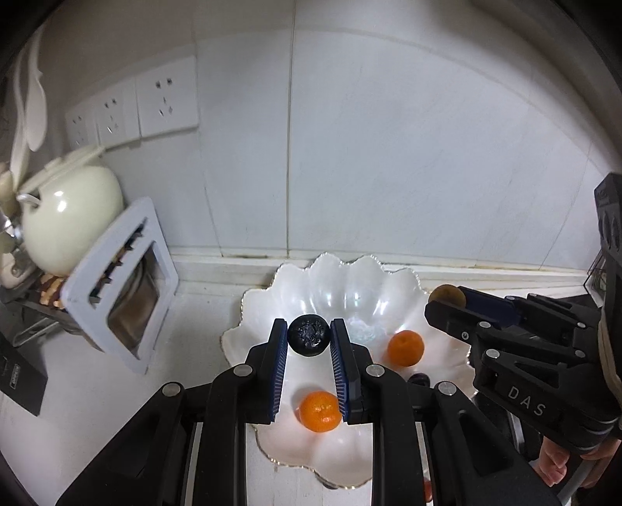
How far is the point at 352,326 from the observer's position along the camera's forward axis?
316 mm

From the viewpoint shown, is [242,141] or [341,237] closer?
[242,141]

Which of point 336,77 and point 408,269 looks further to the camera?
point 408,269

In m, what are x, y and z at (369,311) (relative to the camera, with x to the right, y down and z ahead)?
(0.087, 0.066, 0.328)

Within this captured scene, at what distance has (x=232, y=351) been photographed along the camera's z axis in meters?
0.220

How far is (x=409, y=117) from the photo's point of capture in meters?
0.220

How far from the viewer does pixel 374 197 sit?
0.294m

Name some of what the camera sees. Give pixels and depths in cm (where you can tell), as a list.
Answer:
- round brown fruit (447,297): 14.1 cm
- white scalloped bowl (334,288): 32.8 cm
- red fruit (428,489)
- dark blueberry-like fruit (309,339): 11.3 cm
- cream teapot (70,218)
- dark grape (420,378): 23.5 cm

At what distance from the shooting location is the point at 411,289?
1.028 ft

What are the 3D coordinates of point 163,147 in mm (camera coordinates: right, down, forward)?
(-185, -149, 238)

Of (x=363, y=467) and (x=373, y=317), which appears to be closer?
(x=363, y=467)

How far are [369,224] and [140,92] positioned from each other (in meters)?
0.358

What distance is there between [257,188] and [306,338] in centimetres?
22.6

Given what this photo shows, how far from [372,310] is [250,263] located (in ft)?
0.629

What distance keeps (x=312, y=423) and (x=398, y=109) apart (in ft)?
1.124

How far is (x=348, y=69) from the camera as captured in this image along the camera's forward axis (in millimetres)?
188

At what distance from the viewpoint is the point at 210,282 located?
1.226 ft

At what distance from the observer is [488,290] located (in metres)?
0.389
